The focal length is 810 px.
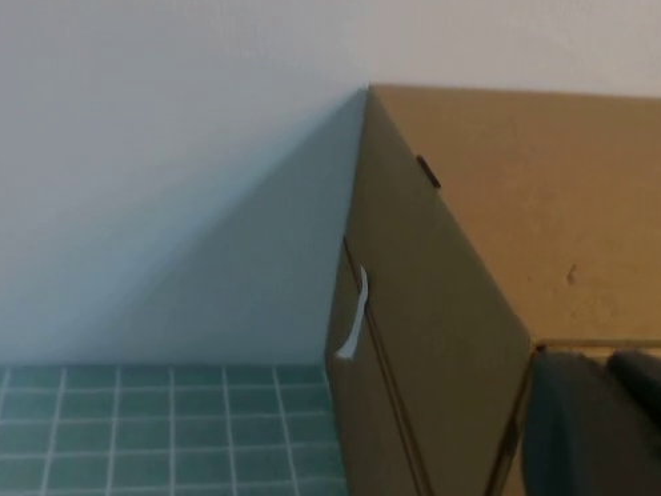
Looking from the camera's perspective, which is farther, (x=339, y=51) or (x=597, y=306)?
(x=339, y=51)

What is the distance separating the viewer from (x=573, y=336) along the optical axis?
36.3cm

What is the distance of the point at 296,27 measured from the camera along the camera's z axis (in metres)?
0.611

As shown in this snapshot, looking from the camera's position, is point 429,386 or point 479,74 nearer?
point 429,386

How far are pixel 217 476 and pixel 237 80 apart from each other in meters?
0.320

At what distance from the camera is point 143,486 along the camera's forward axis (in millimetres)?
647

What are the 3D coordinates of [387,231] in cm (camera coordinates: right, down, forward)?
(4.0, -1.2, 57.5)

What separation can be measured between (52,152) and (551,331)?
1.443 feet

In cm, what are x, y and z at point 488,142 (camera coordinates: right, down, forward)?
(10.8, -7.3, 56.2)

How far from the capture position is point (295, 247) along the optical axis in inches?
28.25

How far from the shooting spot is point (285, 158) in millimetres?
669

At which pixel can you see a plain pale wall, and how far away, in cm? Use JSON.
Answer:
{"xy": [108, 110], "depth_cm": 63.0}

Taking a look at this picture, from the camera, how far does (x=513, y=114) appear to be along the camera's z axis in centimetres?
61.8

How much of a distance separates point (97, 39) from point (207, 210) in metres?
0.167

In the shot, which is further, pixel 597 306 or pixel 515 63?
pixel 515 63

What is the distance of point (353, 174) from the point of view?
2.243 ft

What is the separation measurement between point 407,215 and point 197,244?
24.2 cm

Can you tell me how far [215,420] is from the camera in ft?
2.371
